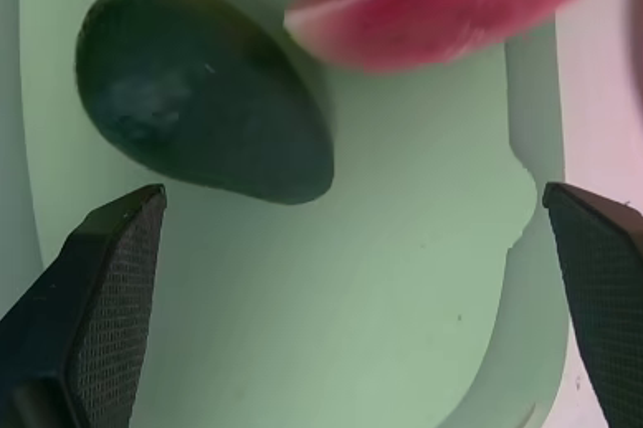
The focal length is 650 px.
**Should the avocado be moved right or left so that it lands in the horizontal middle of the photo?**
right

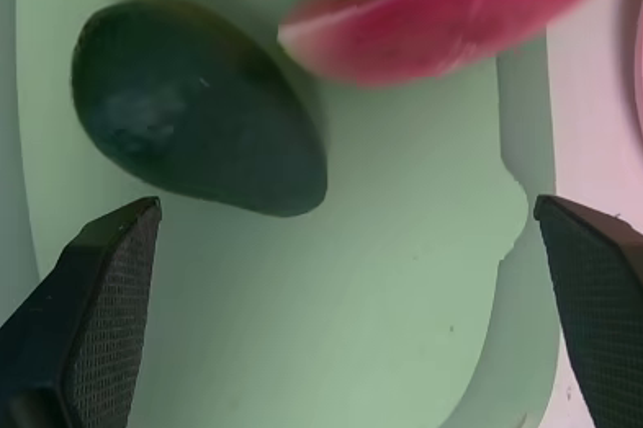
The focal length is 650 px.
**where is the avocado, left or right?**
left

